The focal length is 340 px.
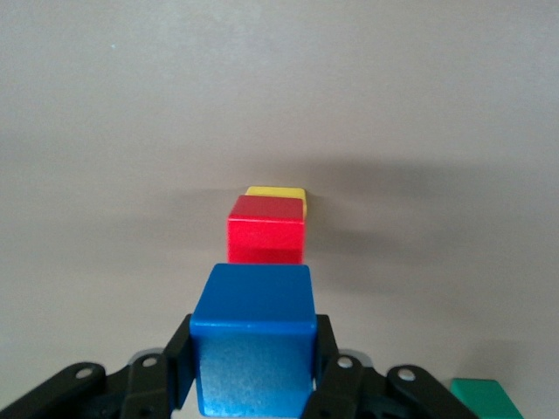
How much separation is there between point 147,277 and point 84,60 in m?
0.20

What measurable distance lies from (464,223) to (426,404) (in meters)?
0.25

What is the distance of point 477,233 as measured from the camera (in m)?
0.31

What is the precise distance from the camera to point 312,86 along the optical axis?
0.27m

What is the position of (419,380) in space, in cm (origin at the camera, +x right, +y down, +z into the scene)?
(4.3, 5.2, 10.4)

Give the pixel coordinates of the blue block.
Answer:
(253, 345)

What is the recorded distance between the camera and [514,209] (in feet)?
0.99

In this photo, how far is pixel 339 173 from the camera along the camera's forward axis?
0.973ft

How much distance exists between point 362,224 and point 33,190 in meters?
0.31

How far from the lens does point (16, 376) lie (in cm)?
38.5

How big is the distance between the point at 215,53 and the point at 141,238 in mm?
181

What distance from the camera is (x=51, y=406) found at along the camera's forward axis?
0.09 m

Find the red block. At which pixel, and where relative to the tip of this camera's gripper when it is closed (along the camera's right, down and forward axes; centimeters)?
(266, 230), offset (0.2, -4.8, 4.1)

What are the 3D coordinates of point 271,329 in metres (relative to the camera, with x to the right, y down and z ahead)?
(-0.004, 0.045, 0.129)

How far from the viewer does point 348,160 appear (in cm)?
29.3

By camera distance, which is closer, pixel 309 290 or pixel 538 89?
pixel 309 290

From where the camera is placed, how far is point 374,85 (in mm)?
272

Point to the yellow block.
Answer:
(276,192)
